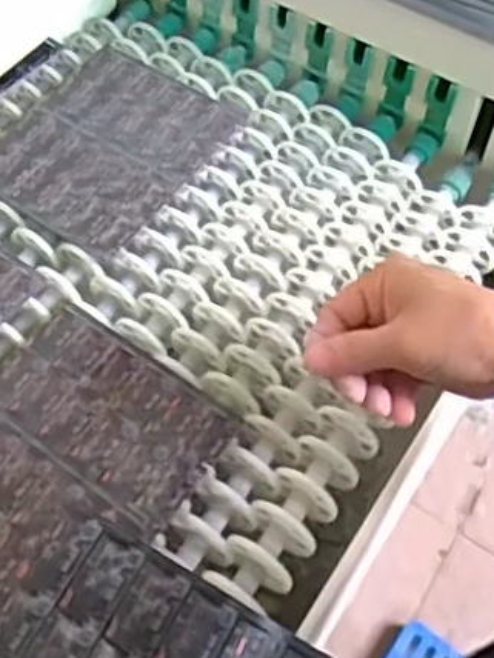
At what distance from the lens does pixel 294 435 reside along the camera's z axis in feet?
1.922

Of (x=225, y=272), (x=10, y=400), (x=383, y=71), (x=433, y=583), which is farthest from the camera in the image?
(x=433, y=583)

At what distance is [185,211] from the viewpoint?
0.650m

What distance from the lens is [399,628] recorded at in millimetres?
1447

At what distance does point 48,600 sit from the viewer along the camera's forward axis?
421 millimetres

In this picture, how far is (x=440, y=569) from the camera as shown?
1.506 m

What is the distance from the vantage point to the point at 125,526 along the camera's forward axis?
20.54 inches

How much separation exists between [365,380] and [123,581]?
158 mm

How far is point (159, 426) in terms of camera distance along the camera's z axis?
21.65 inches

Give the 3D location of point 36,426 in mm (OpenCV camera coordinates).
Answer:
(-126, 57, 547)

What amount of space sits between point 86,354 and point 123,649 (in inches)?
8.14

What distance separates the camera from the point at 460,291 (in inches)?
18.40

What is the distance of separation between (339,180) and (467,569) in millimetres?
1003

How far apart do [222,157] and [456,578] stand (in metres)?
1.029

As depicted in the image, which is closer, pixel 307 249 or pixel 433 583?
pixel 307 249

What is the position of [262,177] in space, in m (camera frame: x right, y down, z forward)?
(0.012, -0.114, 0.674)

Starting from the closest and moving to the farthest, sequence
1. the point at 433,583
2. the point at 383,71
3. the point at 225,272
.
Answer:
1. the point at 225,272
2. the point at 383,71
3. the point at 433,583

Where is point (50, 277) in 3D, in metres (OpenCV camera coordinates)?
(-0.133, -0.035, 0.607)

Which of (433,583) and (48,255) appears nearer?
(48,255)

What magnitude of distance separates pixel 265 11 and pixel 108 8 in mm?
173

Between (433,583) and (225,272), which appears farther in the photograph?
(433,583)

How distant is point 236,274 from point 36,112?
8.13 inches

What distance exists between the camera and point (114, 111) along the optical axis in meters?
0.685
